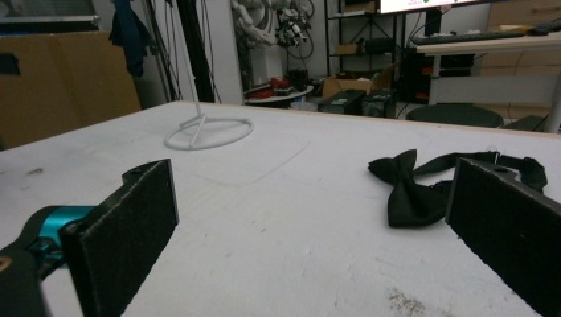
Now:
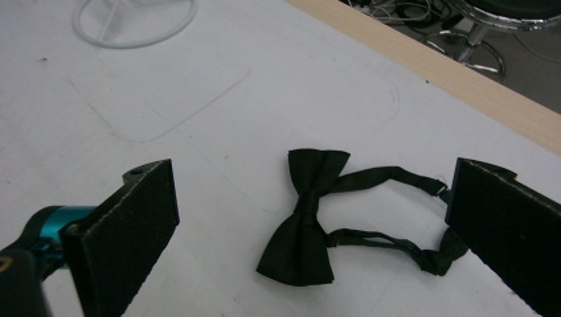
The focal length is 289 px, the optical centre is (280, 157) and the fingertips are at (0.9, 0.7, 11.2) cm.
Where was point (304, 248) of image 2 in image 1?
[420, 196]
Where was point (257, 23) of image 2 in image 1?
[301, 124]
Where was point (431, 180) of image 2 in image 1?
[485, 153]
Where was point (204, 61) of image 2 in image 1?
[273, 144]
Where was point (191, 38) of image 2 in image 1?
[257, 137]
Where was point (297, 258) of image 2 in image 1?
[419, 203]
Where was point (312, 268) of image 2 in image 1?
[436, 204]
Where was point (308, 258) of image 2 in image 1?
[429, 200]
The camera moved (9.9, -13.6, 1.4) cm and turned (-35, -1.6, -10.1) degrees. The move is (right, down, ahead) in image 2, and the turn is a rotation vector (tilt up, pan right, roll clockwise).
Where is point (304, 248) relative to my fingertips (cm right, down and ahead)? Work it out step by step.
Match in image 1: (420, 196)
Lens distortion: small
Without the rotation = (420, 196) rotated by (35, 1.6, 10.1) degrees = (450, 38)
Parallax in y = 38 − 248 = -210 px
Pixels from centre = 38 − 157 = -119 px
Depth = (focal length × move down − pixels from centre × move ahead) / parallax = (289 × (-13.6) − (-119) × 1.4) / (-210) = (-3930.4 − (-166.6)) / (-210) = -3763.8 / (-210) = 17.9 cm
Right of the camera = (x − centre x) × depth / focal length = (304 − 280) × 17.9 / 289 = 1.5 cm
Down from the camera = (y − centre y) × depth / focal length = (248 − 157) × 17.9 / 289 = 5.6 cm
From the fingertips = (right, down, depth) − fingertips = (1.5, 5.6, 17.9) − (0.9, 0.7, 11.2) = (0.6, 4.9, 6.7) cm
Would closing now pinch that exact spot? no
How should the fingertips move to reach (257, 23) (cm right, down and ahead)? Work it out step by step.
Match in image 1: (301, 124)
Lens distortion: small
Without the rotation = (301, 124) rotated by (35, 1.6, 10.1) degrees = (344, -91)
Parallax in y = -91 − 23 = -114 px
Pixels from centre = -91 − 157 = -248 px
Depth = (focal length × move down − pixels from centre × move ahead) / parallax = (289 × (-13.6) − (-248) × 1.4) / (-114) = (-3930.4 − (-347.2)) / (-114) = -3583.2 / (-114) = 31.4 cm
Right of the camera ≈ -2.5 cm
Down from the camera ≈ -14.8 cm
From the fingertips = (right, down, depth) − fingertips = (-2.5, -14.8, 31.4) − (0.9, 0.7, 11.2) = (-3.4, -15.5, 20.2) cm
Would closing now pinch that exact spot? no
